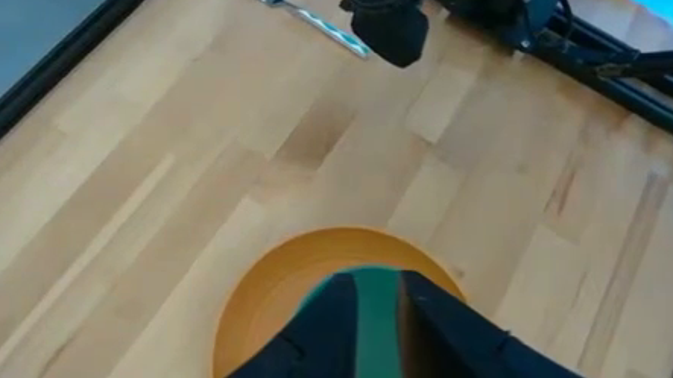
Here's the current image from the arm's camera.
how far away is the spot at pixel x=461, y=330 from the camera in this shot
In cm, please. Tell me briefly.
7.6 centimetres or so.
Estimate the real-world distance between the spot at pixel x=646, y=348 and the spot at pixel x=108, y=22. In cm, please. Tell me briefly.
Roughly 70.4 centimetres in a straight line.
Is the spot at pixel x=654, y=175 more distant from the camera than 40 centimetres?
Yes.
Determine whether the spot at pixel x=108, y=22 is positioned at a distance of less than 30 centimetres from the camera.
No.
Depth reading at the spot at pixel x=181, y=137? In cm, please. Tell me briefly.
Estimated at 53.2 centimetres.
what is distance of the spot at pixel x=646, y=348 to the camera
In cm, please. Tell me briefly.
Estimated at 52.9 centimetres.
what depth is the spot at pixel x=538, y=207 at
In cm, please. Tell me briefly.
Roughly 57.8 centimetres.
Find the distance between the spot at pixel x=480, y=290 and the camera. In cm, please. Tell me briefly.
It's roughly 52.1 centimetres from the lens.
